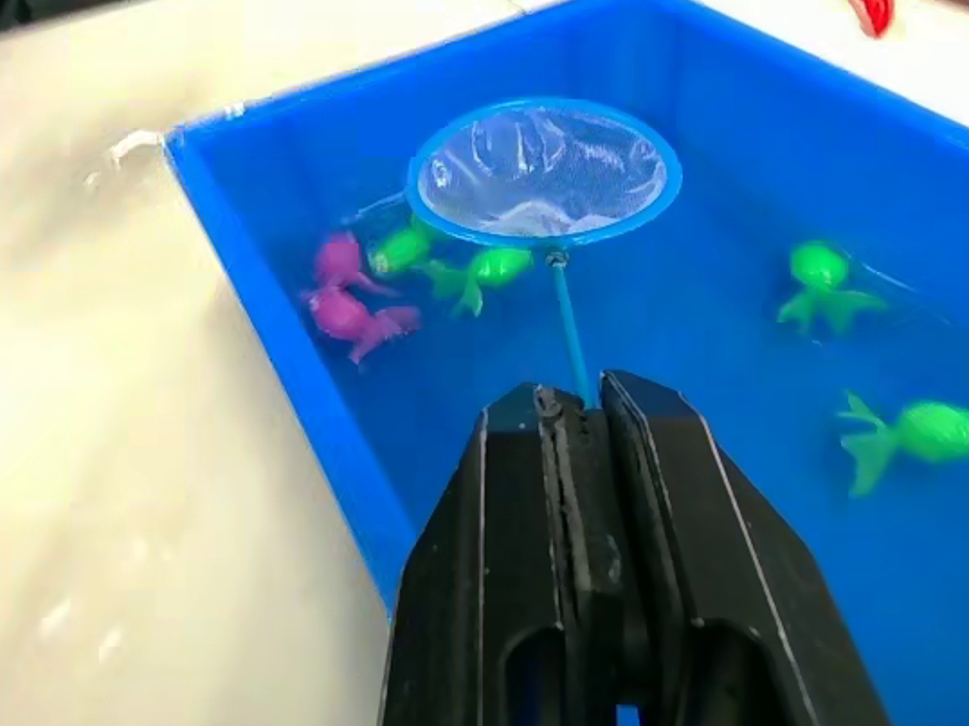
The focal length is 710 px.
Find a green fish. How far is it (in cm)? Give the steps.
Location: (933, 431)
Edge pixels: (844, 448), (961, 407)
Apparent size = sqrt((961 - 844)**2 + (448 - 407)**2) = 124 px
Actual size ~ 3.4 cm
Distance = focal length * actual size / apparent size = 710 * 3.4 / 124 = 19.5 cm
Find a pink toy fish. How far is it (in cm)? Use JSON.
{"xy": [341, 317], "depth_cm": 24.2}
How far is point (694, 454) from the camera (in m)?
0.069
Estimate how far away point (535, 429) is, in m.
0.075
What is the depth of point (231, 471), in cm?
23.5
